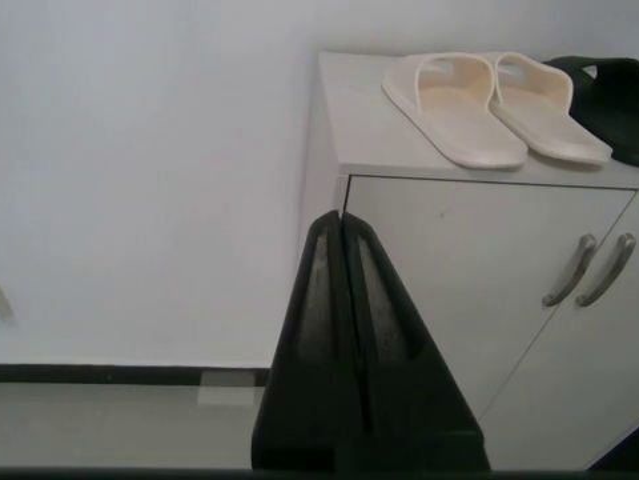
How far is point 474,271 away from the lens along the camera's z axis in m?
0.447

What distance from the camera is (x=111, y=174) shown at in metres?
0.672

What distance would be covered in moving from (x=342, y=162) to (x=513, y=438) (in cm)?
62.4

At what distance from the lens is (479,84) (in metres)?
0.445

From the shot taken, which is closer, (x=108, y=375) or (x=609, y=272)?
(x=609, y=272)

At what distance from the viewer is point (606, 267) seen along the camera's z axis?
0.463m

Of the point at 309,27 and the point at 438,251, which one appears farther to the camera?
the point at 309,27

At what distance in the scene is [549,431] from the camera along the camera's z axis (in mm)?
715

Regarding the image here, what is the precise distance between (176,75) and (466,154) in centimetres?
42.7

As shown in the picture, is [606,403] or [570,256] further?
[606,403]

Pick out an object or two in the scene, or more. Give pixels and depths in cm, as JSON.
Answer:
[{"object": "cabinet", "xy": [465, 254], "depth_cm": 43.0}]

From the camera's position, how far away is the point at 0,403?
3.053ft

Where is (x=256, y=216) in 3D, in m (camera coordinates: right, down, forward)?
(-0.109, -0.040, 0.741)

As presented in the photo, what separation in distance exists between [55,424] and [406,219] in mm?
946

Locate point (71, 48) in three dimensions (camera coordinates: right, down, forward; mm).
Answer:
(-329, -253, 560)

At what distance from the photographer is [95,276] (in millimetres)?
797

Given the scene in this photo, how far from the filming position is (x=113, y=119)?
621mm

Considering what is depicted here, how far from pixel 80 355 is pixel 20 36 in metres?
0.663
